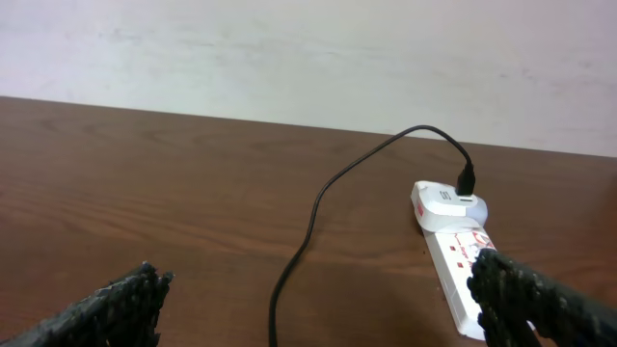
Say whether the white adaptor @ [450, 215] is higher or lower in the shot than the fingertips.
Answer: higher
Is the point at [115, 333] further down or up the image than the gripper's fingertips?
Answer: down
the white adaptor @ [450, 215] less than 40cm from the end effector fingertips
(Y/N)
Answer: Y
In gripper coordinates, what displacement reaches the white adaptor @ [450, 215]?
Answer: right by 14.8cm, down by 10.3cm, forward by 20.3cm
